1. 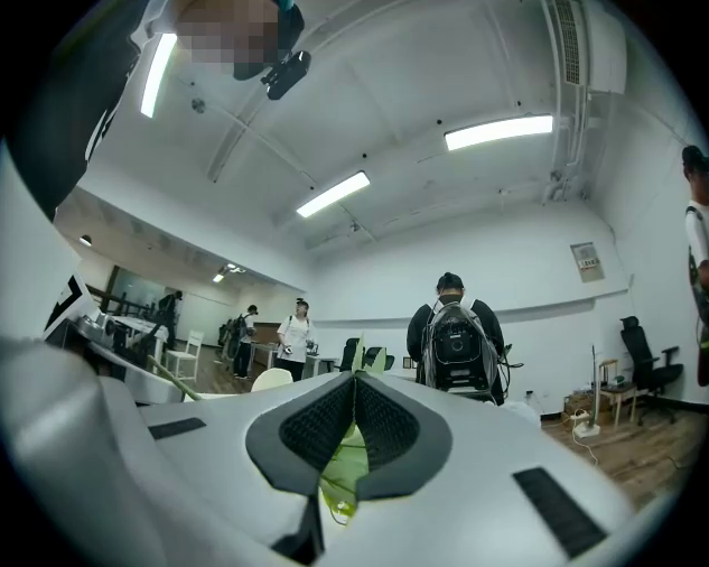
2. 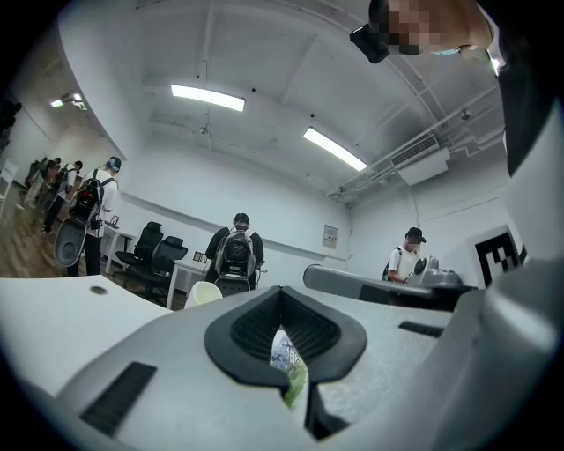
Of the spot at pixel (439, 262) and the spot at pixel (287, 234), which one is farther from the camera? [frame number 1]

The spot at pixel (287, 234).

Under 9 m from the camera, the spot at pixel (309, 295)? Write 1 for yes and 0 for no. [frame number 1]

1

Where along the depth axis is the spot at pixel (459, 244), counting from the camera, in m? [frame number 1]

Approximately 2.32 m.

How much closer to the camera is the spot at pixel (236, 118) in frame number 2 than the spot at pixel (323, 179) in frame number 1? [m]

0.41 m.

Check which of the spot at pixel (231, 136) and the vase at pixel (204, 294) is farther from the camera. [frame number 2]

The spot at pixel (231, 136).

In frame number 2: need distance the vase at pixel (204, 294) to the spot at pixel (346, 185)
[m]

Approximately 3.55 m.

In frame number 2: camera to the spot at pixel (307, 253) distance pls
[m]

Approximately 2.95 m.

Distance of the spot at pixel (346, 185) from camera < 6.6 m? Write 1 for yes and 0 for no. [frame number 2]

1

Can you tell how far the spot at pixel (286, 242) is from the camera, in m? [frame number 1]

Approximately 3.45 m.

